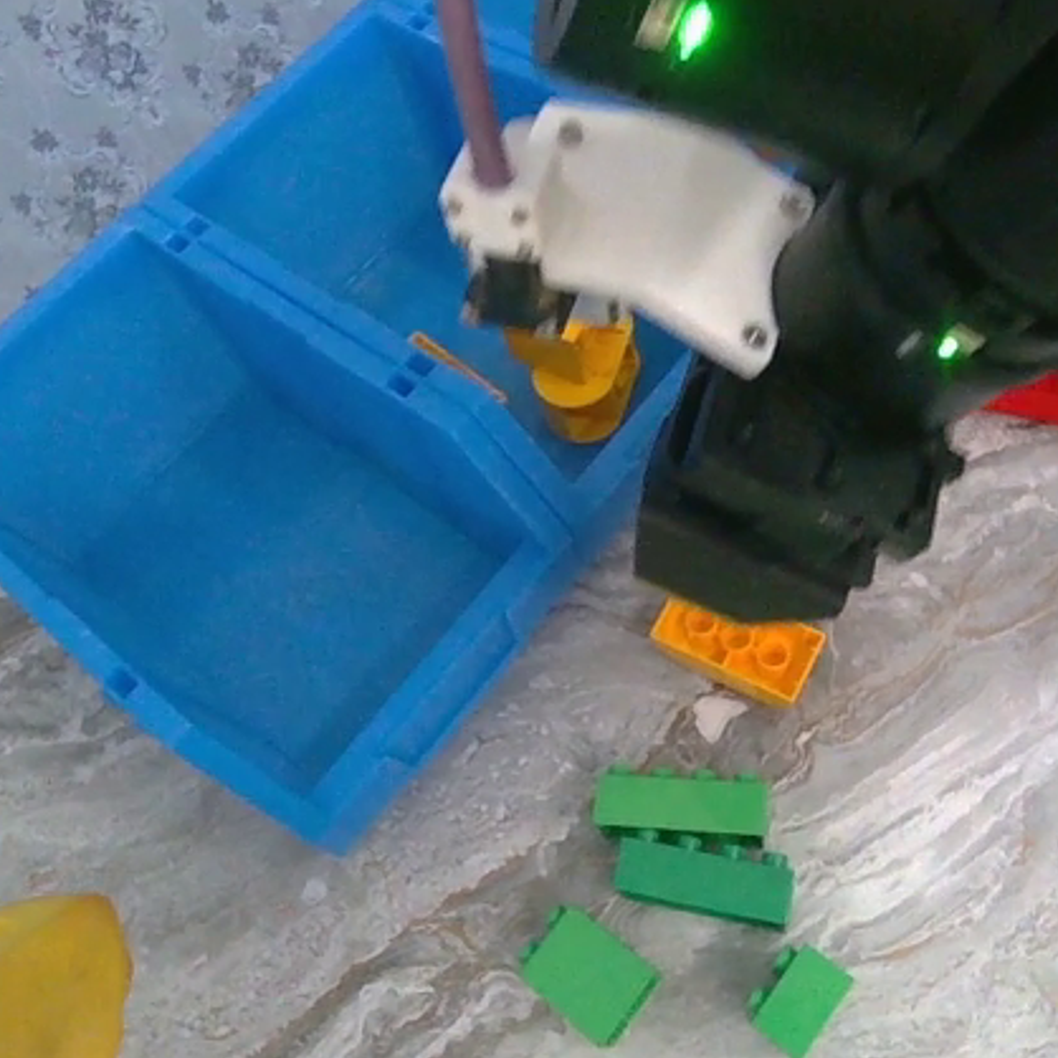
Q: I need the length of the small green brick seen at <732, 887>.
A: Roughly 6.2 centimeters
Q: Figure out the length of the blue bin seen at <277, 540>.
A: Roughly 24.8 centimeters
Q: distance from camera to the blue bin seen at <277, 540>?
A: Roughly 47.7 centimeters
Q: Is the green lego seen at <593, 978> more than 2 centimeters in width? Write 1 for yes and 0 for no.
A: 1
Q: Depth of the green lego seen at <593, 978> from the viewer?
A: Roughly 34.7 centimeters
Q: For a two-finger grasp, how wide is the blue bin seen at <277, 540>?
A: Roughly 14.9 centimeters
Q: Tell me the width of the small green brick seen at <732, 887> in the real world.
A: Roughly 2.1 centimeters
